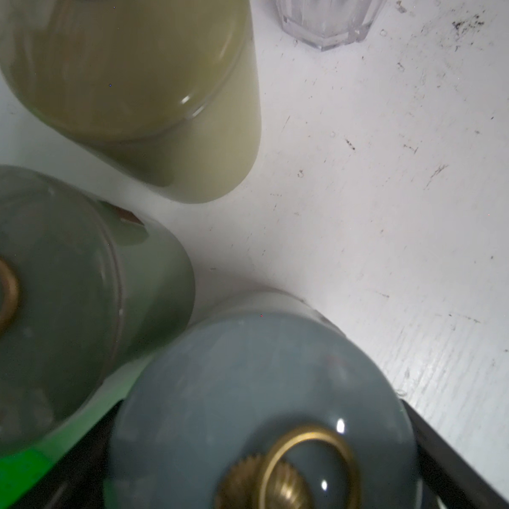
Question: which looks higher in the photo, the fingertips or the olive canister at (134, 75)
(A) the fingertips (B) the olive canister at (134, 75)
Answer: (B)

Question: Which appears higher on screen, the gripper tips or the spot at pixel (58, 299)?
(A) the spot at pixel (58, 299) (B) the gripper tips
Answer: (A)

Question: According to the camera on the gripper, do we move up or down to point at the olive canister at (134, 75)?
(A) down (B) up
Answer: (B)

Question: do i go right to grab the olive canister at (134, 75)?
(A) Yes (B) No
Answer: (B)

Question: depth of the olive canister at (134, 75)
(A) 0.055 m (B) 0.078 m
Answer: (B)

